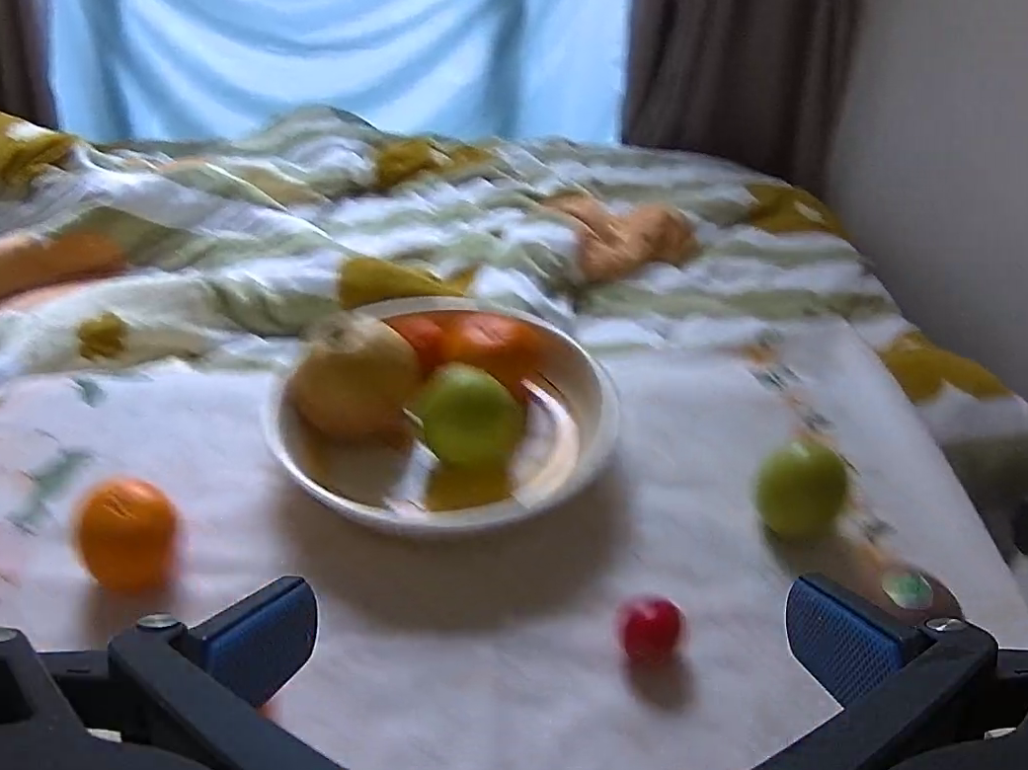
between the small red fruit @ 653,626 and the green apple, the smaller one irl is the small red fruit.
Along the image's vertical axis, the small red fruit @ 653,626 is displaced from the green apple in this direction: down.
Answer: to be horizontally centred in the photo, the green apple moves left.
